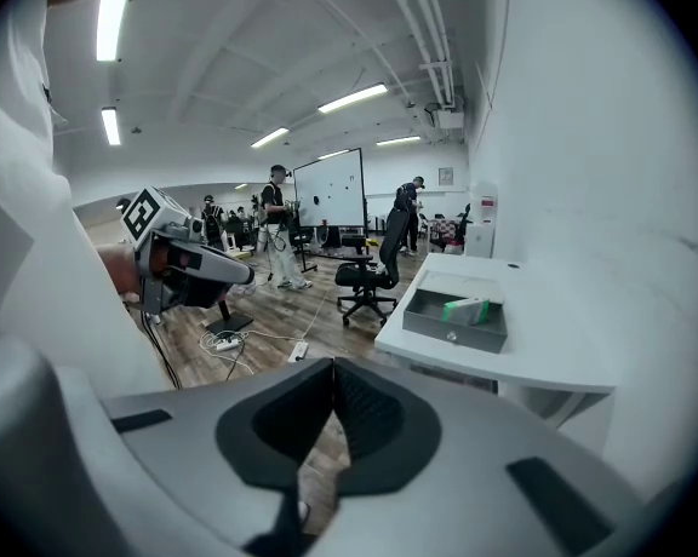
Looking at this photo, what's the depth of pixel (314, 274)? 299.5 cm
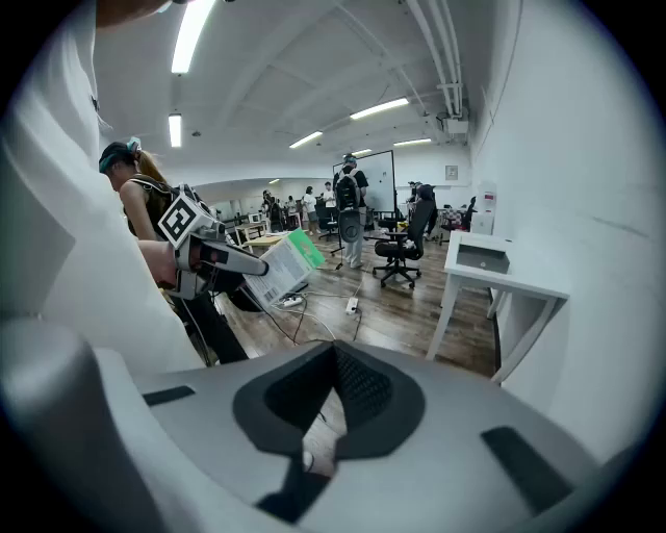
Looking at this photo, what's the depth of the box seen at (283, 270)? 24.3 cm
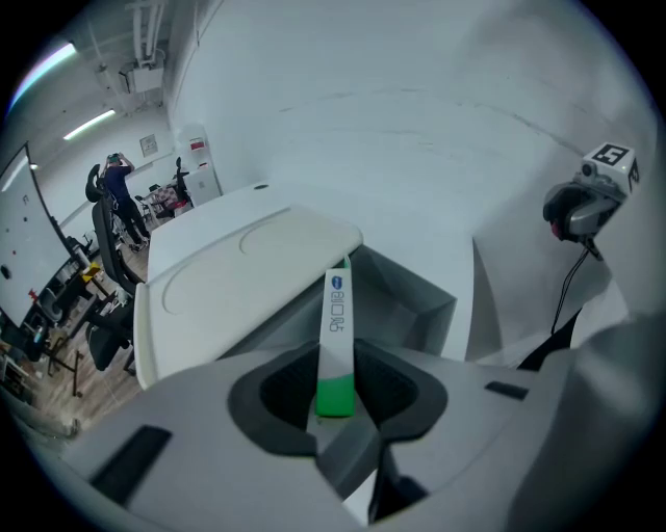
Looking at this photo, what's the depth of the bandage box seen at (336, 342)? 9.6 cm
